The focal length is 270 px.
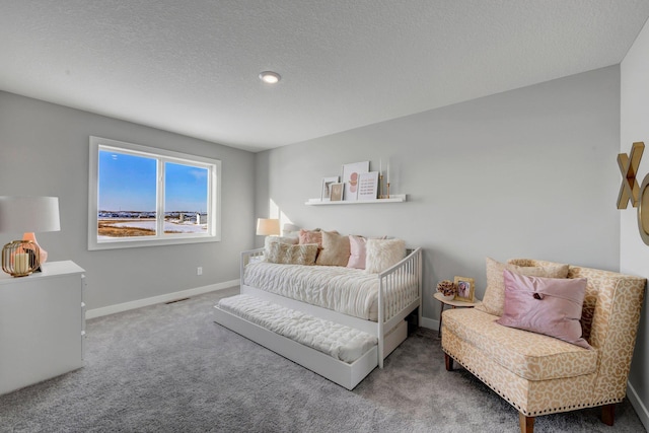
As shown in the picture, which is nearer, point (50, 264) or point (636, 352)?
point (636, 352)

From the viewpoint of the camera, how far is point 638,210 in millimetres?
1695

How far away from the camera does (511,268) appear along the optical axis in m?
2.11

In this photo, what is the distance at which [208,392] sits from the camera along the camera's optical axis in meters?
1.89

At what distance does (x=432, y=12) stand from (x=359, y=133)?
208cm

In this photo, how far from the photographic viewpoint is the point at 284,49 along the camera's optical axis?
1.94 metres

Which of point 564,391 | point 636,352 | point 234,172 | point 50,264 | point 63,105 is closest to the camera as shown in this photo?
point 564,391

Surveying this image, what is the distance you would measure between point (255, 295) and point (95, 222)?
2083 mm

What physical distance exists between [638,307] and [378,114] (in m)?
2.65

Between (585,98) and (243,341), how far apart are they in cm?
372

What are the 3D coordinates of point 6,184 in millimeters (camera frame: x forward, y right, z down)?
(2664, -3142, -321)

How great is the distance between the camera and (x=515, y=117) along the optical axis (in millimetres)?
2541

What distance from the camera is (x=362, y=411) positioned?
1.71 metres

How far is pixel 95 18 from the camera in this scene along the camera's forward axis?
65.1 inches

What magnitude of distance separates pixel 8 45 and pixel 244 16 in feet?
5.78

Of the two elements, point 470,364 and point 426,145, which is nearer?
point 470,364

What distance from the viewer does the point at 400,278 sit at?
8.65ft

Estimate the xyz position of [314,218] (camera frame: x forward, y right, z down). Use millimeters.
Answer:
(4172, -149, 31)

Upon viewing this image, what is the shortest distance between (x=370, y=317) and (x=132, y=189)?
11.4 ft

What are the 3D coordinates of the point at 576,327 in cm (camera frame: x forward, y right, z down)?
(165, 154, 68)

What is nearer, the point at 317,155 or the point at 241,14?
the point at 241,14

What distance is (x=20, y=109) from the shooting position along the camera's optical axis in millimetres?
2723

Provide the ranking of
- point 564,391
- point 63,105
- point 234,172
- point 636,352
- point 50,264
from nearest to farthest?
point 564,391, point 636,352, point 50,264, point 63,105, point 234,172
